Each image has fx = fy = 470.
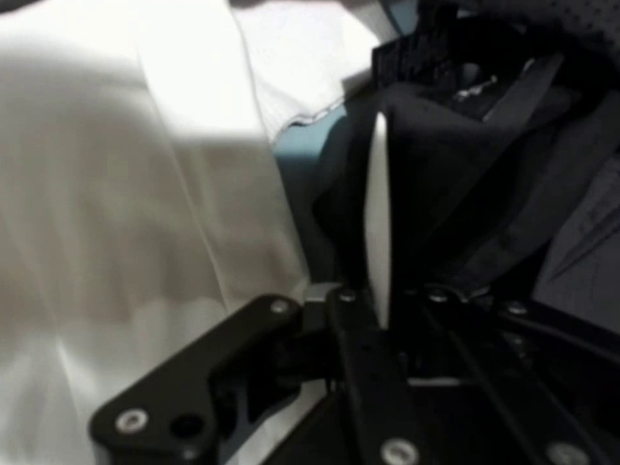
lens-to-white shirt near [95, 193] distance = 167 mm.
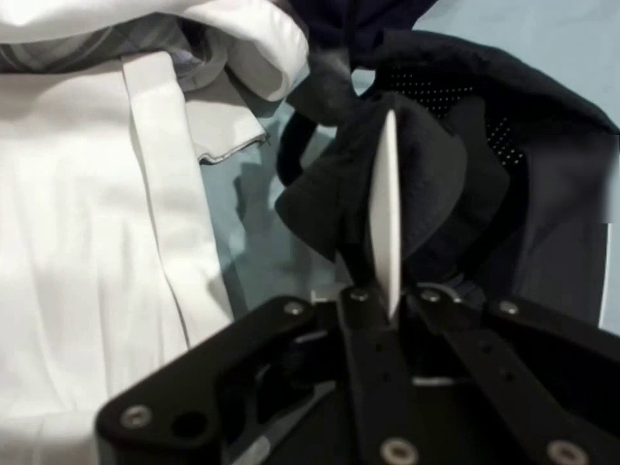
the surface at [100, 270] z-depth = 265 mm.
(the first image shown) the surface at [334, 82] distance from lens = 180 mm.
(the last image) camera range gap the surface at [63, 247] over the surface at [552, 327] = 145 mm.
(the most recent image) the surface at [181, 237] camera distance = 279 mm.
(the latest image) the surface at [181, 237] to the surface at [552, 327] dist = 212 mm.
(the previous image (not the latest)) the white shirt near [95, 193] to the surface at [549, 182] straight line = 151 mm.
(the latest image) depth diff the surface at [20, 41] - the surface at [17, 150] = -37 mm.
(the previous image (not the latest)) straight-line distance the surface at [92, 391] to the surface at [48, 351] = 23 mm.
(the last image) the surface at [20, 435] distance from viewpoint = 228 mm.
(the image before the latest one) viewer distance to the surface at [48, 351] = 180 mm.
